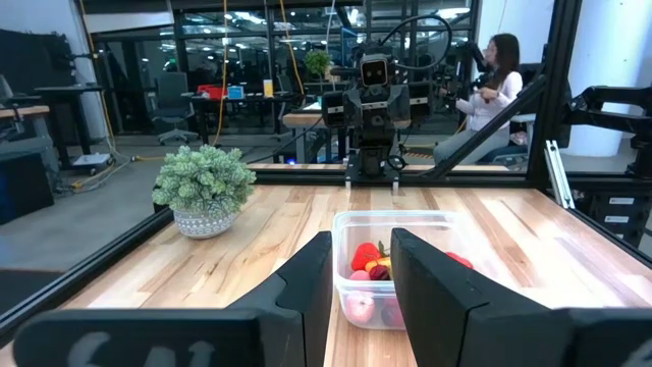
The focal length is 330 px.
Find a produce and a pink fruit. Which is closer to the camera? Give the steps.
Produce: at (368, 254), depth ~ 41.1 cm
Pink fruit: at (361, 305), depth ~ 31.1 cm
Compare the depths: 31.1 < 41.1
Closer to the camera: pink fruit
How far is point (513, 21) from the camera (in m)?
3.526
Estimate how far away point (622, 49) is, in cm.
295.3
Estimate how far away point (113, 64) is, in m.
4.271
